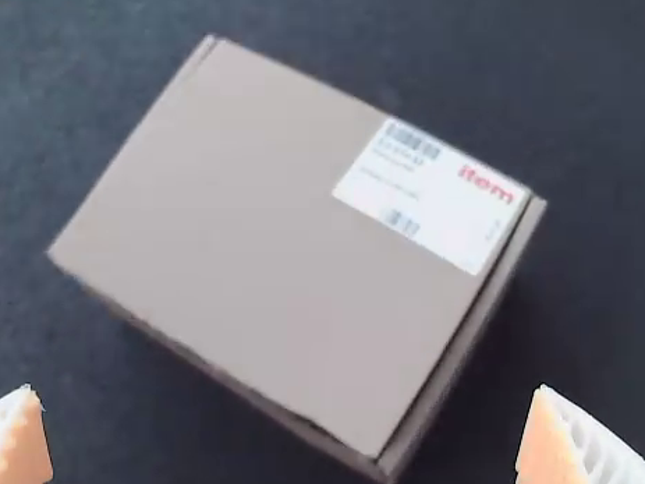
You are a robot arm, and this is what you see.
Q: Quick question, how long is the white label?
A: 0.068m.
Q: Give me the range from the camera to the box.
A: 0.303m.
